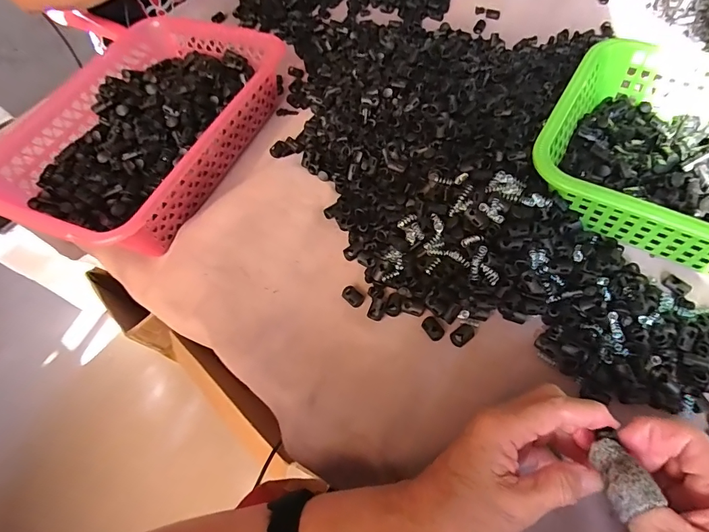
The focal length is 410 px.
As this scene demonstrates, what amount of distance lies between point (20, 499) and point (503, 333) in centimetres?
119.2

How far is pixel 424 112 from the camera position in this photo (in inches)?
16.11

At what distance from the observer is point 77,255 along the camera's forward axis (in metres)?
0.716

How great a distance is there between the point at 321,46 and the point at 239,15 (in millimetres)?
177

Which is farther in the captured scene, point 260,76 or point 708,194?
point 260,76

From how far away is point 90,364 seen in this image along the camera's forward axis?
999 mm

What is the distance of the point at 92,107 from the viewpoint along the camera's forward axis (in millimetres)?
485

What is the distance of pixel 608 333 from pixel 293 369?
0.854 ft

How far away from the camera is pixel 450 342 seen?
340 mm

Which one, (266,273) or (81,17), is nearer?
(266,273)

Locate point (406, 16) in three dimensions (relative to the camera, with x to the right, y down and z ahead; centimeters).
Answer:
(8.0, -37.0, 60.0)

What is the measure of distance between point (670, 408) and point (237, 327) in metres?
0.361

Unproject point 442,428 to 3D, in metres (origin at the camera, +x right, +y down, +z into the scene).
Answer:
(0.069, 0.126, 0.311)

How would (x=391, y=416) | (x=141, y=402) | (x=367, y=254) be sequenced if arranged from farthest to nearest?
1. (x=141, y=402)
2. (x=367, y=254)
3. (x=391, y=416)

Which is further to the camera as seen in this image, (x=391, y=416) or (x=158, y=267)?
(x=158, y=267)

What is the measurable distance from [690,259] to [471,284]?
19.0cm

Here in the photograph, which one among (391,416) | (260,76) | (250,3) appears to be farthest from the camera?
(250,3)

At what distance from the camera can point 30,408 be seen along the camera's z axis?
1013 mm

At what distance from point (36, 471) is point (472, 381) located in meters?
1.138

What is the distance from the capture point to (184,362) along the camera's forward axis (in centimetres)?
84.1

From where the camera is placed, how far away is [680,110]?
39.6 cm

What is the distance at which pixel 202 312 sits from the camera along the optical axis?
39.2cm

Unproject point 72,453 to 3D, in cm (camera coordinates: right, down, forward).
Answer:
(-65.4, 44.0, 101.8)
